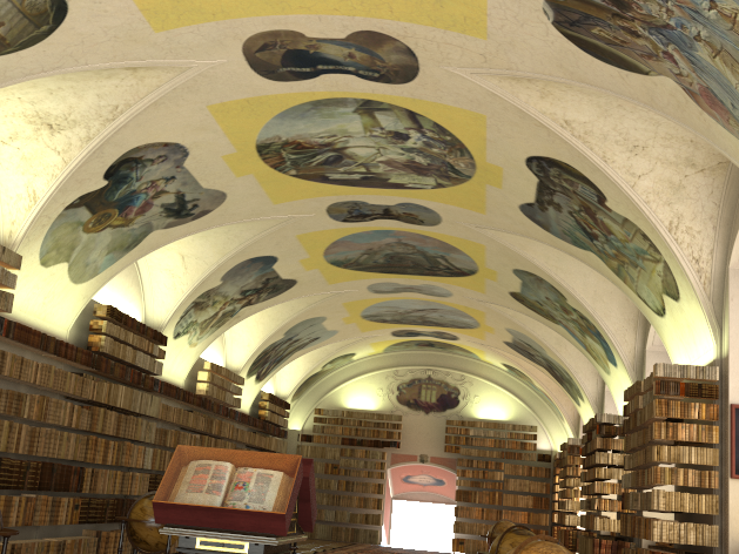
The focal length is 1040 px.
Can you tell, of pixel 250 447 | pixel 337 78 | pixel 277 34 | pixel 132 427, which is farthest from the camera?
pixel 250 447

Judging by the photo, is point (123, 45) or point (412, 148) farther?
point (412, 148)

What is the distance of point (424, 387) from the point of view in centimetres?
4072

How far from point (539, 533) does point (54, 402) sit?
2466 cm

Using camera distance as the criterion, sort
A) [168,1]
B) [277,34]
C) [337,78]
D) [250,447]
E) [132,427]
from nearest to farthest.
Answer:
[168,1]
[277,34]
[337,78]
[132,427]
[250,447]

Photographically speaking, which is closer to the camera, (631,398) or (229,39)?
(229,39)

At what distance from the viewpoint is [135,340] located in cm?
2159

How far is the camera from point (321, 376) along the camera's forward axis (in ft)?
134

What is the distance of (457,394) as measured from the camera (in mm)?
40511

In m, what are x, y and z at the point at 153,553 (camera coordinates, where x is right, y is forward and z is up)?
(-3.50, 16.91, -4.48)

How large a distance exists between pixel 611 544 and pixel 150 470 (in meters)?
10.7

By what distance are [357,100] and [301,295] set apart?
13410 mm

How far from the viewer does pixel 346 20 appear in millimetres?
13137

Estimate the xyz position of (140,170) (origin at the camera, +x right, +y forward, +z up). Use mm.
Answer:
(-3805, 17135, 1765)

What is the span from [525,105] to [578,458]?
699 inches

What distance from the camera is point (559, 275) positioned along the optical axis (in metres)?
22.2

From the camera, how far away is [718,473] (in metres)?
14.7

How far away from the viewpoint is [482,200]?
19475 mm

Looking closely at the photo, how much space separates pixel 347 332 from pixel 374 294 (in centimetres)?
549

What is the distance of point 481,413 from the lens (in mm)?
40282

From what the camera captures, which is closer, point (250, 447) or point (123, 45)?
point (123, 45)

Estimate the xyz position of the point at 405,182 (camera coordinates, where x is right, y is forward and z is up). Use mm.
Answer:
(684, 19641, 1787)

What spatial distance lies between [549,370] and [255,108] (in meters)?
19.8
